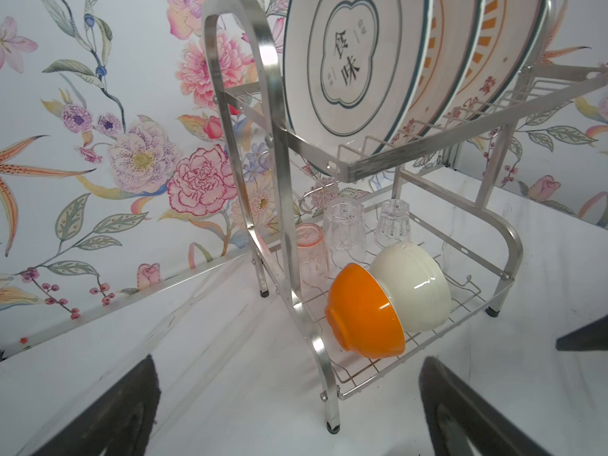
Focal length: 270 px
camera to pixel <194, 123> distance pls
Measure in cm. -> 47.3
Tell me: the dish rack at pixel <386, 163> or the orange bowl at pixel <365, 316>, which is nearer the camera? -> dish rack
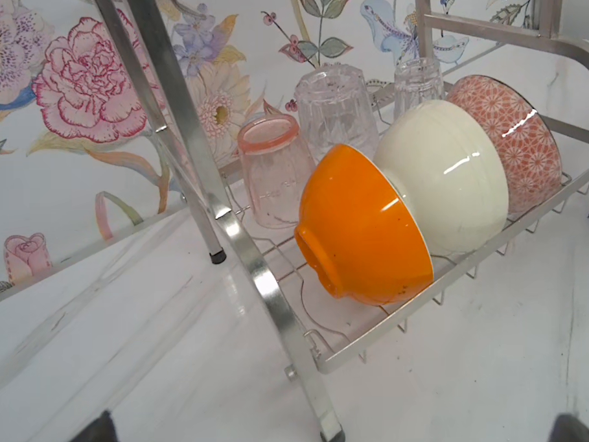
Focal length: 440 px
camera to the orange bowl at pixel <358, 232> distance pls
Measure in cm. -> 26.6
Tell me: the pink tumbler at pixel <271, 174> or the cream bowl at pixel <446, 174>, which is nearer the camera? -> cream bowl
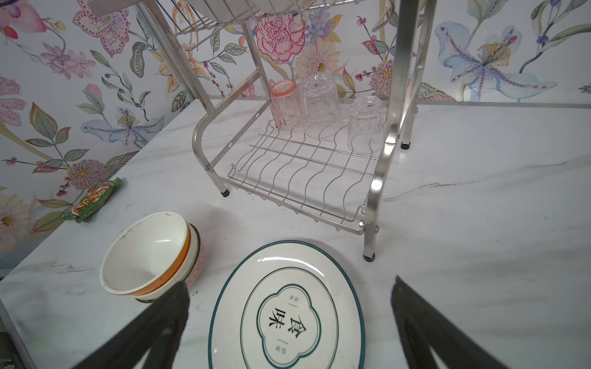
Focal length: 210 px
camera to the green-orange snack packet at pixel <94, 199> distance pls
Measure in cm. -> 53.2
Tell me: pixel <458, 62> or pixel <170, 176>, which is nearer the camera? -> pixel <458, 62>
